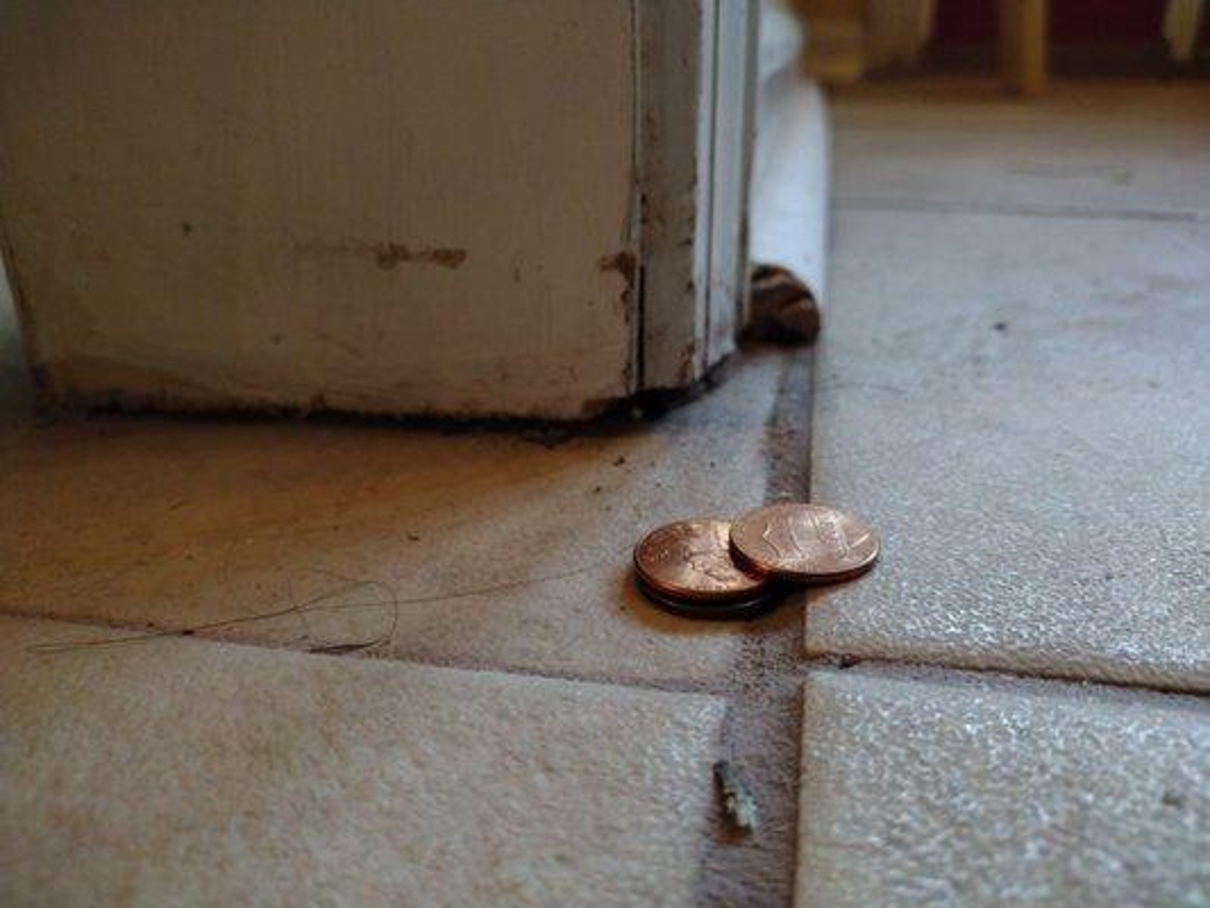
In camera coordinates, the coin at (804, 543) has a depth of 8 inches.
